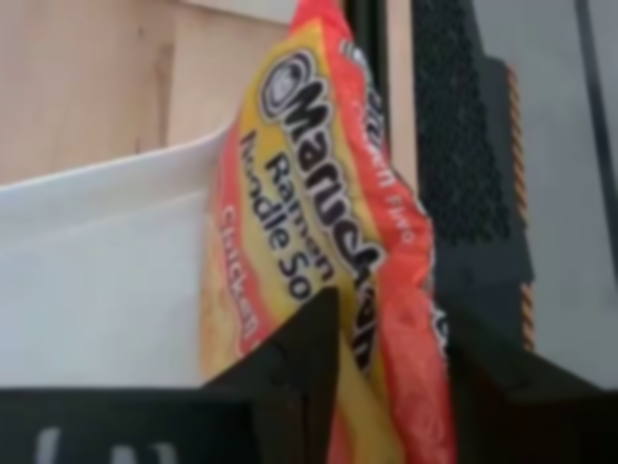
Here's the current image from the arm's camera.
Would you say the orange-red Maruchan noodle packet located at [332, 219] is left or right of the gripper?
left
